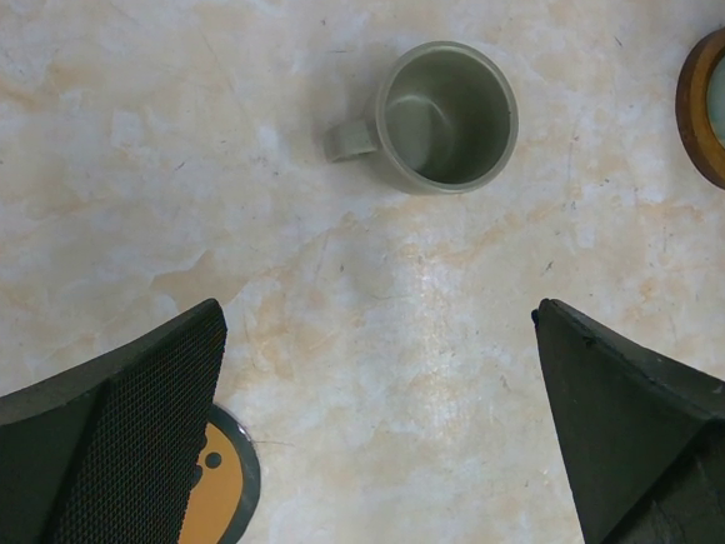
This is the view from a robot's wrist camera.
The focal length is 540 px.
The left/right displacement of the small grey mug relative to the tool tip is 1.1 inches to the right.
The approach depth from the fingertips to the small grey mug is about 5.7 inches.
